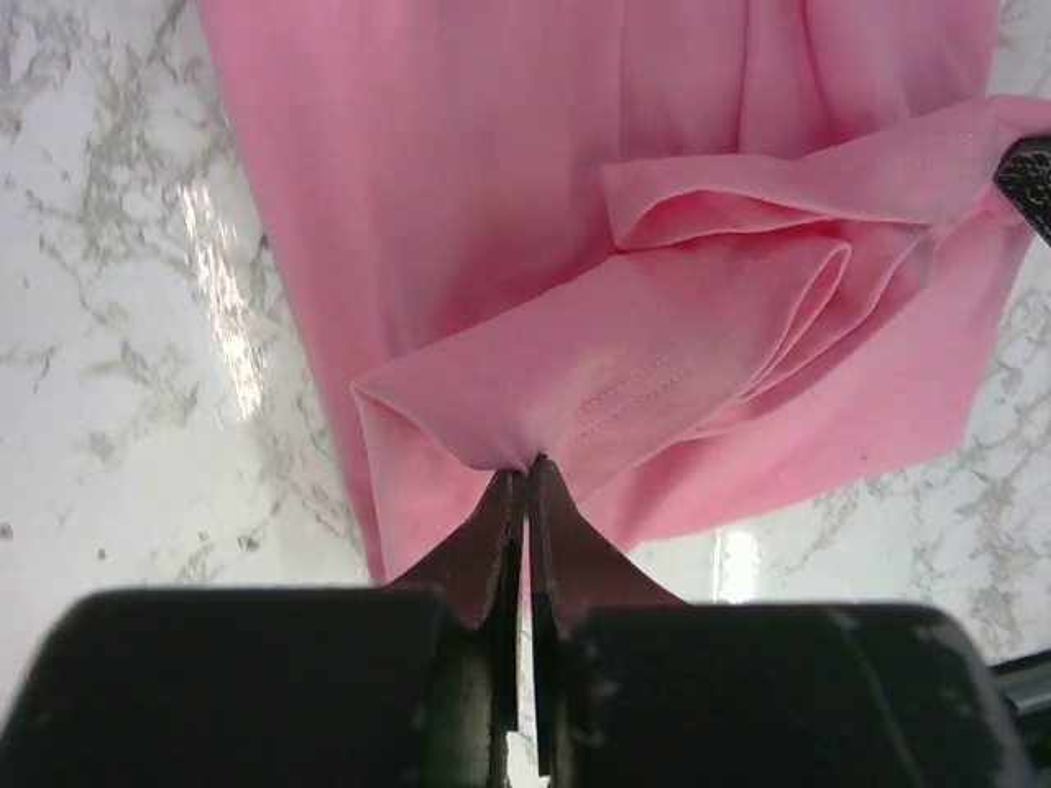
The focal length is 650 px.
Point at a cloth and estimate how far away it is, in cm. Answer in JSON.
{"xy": [692, 250], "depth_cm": 17.9}
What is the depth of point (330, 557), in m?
0.228
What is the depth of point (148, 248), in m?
0.178
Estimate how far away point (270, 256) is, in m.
0.187
